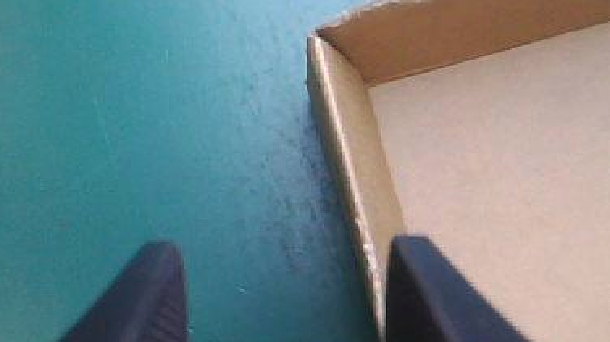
### The box seen at (578,115): nearer than 0.2 meters to the end effector's fingertips?
no

